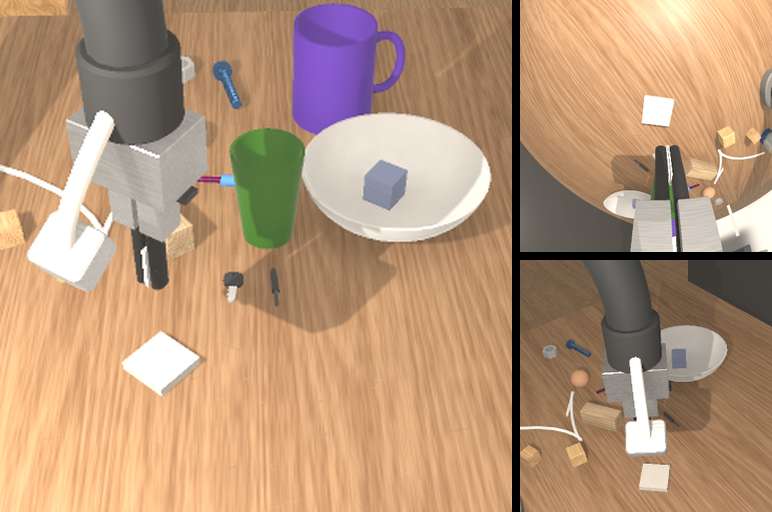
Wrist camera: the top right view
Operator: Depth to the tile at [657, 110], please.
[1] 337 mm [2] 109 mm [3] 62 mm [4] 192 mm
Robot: [4]
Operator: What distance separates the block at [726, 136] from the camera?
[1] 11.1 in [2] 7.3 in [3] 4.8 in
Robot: [2]
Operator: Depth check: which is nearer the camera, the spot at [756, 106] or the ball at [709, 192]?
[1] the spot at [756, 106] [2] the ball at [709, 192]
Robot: [1]
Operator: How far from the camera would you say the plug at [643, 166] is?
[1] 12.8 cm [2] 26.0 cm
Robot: [2]
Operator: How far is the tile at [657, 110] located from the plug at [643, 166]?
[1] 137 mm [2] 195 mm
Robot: [1]
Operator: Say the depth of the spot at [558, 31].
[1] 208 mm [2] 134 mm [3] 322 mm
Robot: [2]
